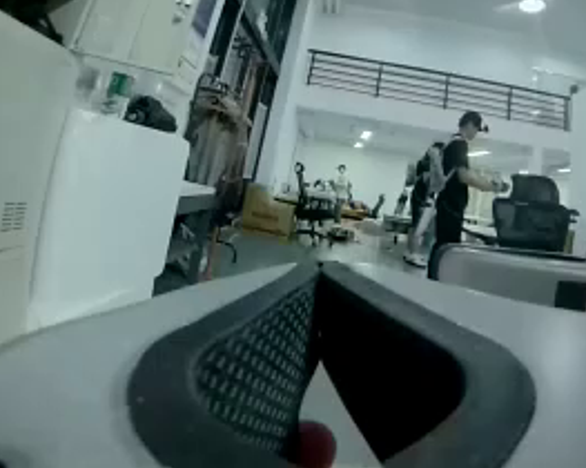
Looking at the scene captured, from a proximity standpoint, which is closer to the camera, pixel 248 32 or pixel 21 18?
pixel 21 18

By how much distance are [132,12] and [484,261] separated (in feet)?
2.736

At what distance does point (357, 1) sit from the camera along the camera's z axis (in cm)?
505.2

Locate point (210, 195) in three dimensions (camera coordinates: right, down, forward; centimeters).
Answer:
(-47.0, -20.7, 192.8)

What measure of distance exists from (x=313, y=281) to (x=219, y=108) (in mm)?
2598

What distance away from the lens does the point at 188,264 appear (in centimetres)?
213.6

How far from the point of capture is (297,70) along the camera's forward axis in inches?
200.13

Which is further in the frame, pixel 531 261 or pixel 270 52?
pixel 270 52

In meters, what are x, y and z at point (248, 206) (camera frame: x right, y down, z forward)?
(-0.617, -0.370, 4.748)

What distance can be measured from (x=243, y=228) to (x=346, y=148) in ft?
7.657

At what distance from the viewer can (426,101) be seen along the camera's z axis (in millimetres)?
5426

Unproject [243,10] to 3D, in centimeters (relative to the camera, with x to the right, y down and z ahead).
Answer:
(-56.9, -229.9, 297.3)

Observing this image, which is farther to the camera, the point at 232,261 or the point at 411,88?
the point at 411,88

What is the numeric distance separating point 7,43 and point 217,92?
2048 mm

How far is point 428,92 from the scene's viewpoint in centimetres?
537.7

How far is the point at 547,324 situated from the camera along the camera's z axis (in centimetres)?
7.5

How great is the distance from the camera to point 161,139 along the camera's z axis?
100.5cm

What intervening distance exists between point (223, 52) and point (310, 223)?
2.842 metres

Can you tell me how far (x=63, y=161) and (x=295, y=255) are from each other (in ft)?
11.657

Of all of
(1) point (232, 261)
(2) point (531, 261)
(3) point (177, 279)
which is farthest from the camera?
(1) point (232, 261)

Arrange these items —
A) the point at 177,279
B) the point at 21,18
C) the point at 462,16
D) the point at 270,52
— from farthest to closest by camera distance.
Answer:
1. the point at 462,16
2. the point at 270,52
3. the point at 177,279
4. the point at 21,18

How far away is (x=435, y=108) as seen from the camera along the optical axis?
5.426 metres

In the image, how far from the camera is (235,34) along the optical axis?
2.917m
